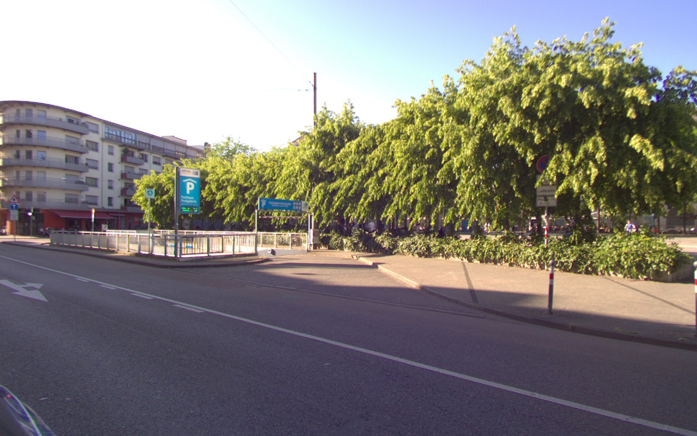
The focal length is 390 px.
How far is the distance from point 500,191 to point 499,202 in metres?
0.65

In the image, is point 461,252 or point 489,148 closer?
point 489,148

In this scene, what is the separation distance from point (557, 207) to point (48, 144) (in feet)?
209

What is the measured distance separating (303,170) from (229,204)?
12.2 metres

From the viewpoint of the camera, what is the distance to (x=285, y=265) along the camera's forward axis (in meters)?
15.4

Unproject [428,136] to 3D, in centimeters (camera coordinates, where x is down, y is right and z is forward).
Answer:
(-306, 313, 1531)

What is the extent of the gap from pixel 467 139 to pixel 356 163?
310 inches

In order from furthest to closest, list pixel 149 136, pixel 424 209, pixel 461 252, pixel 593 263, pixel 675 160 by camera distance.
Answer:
pixel 149 136 → pixel 424 209 → pixel 461 252 → pixel 593 263 → pixel 675 160

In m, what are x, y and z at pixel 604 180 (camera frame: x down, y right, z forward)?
(-1.10, 7.75, 12.03)

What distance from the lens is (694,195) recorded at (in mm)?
11489

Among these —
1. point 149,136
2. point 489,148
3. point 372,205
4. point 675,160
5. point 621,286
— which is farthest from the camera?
point 149,136

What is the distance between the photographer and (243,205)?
31261mm

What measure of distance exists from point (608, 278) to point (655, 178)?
114 inches

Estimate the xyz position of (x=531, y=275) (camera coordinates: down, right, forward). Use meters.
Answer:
(1.63, 5.32, 11.46)

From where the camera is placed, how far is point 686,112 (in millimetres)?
10995

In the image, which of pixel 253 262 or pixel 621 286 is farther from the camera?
pixel 253 262

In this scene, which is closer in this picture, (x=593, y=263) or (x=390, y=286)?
(x=390, y=286)

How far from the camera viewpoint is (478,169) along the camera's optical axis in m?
13.7

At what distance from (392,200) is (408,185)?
1244mm

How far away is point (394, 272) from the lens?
491 inches

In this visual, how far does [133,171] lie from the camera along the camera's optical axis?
69238 millimetres

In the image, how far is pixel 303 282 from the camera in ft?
37.2

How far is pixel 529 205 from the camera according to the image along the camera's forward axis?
14.1 m
